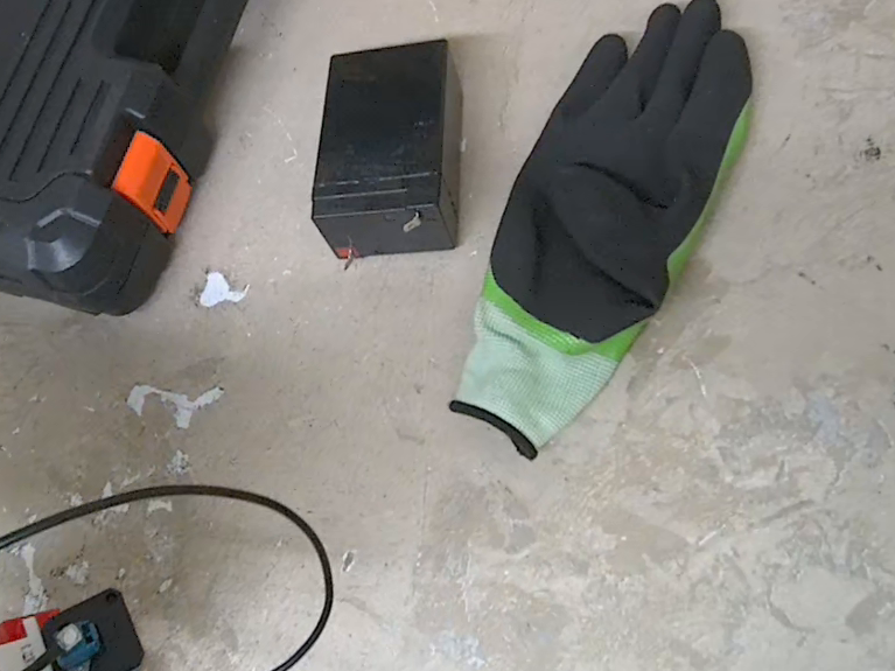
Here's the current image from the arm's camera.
The width across the small black box at (385, 179) works out to three inches.
A gripper closing on the black-and-green glove needs an opening of about four inches.
The maximum extent of the small black box at (385, 179) is roughly four inches.
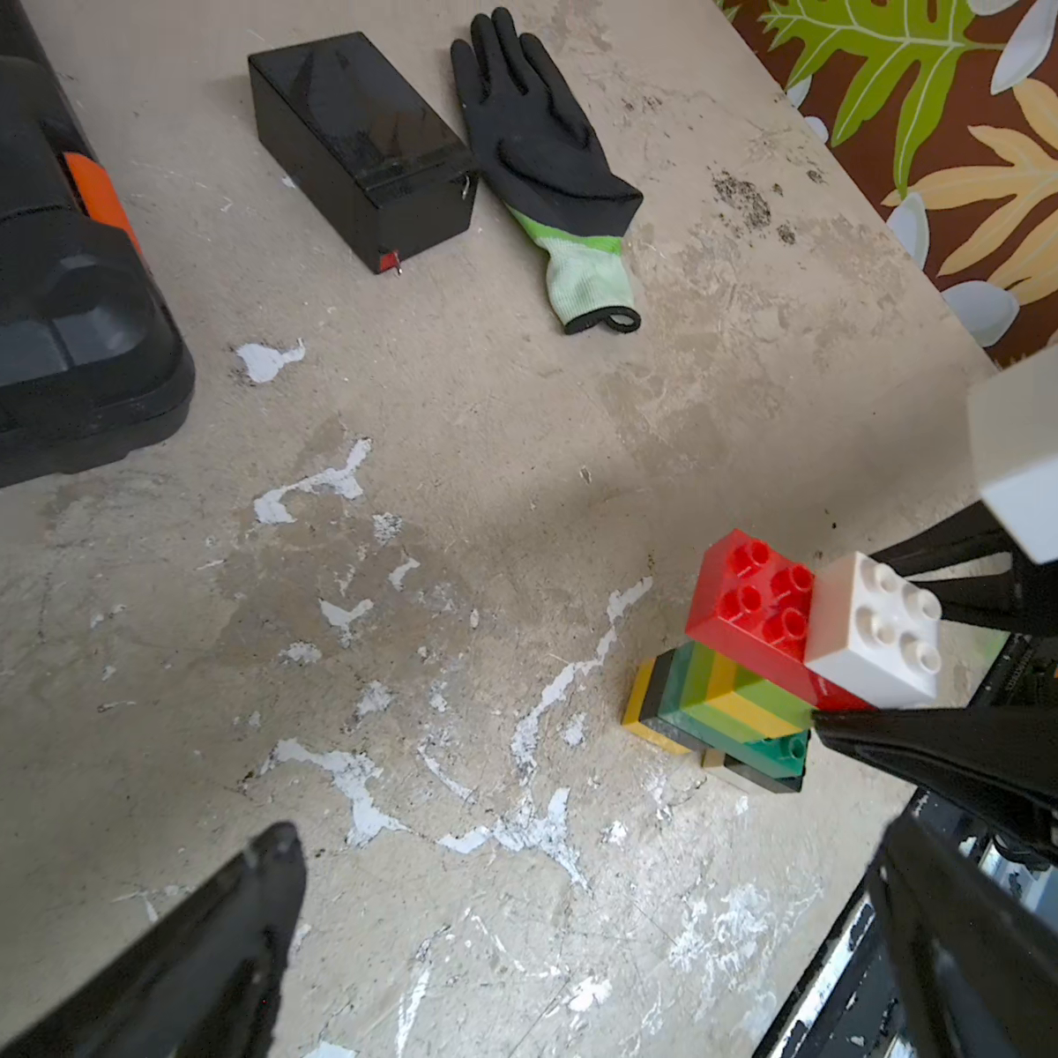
The width across the small plain black box at (366, 148) works out to three inches.
